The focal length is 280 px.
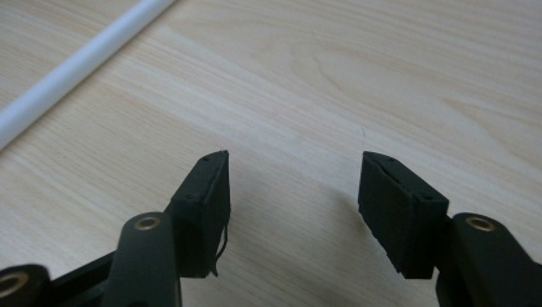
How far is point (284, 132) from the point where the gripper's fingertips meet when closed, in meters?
0.023

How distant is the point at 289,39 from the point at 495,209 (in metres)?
0.127

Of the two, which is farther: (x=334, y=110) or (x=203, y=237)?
(x=334, y=110)

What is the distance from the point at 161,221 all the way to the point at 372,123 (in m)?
0.105

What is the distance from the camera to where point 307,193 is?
0.378 ft

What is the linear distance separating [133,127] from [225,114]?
4.3 centimetres

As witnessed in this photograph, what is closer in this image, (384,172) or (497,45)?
(384,172)

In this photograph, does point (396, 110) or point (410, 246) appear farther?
point (396, 110)

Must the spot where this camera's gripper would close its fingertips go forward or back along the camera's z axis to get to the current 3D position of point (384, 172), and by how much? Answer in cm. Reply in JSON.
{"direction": "back", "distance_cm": 3.4}

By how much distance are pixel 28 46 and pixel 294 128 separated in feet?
0.505

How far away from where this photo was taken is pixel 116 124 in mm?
130

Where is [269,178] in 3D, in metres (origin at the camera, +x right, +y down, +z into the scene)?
(-0.001, 0.011, 0.118)

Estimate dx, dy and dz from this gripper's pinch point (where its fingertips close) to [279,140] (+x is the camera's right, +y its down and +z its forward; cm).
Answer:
(-0.5, -1.3, 1.4)

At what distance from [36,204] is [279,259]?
10.0 cm

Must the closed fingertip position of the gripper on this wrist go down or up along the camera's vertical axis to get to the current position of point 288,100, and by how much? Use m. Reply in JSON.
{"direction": "up", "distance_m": 0.033}

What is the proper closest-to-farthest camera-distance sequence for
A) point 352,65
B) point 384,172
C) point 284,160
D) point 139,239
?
point 139,239 < point 384,172 < point 284,160 < point 352,65

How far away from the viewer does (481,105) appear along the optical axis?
0.449 ft

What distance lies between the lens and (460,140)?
0.419ft

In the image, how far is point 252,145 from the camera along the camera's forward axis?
125 mm

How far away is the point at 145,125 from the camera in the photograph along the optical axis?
0.130m

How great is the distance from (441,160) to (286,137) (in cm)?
6.9

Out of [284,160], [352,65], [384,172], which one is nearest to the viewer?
[384,172]

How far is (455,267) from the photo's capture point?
0.060 m

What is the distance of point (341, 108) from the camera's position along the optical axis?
0.444 ft

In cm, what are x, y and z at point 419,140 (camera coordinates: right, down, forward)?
(6.9, -0.6, 12.7)

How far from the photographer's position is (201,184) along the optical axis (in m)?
0.072

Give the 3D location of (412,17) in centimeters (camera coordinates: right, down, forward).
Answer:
(8.6, -8.2, 16.7)
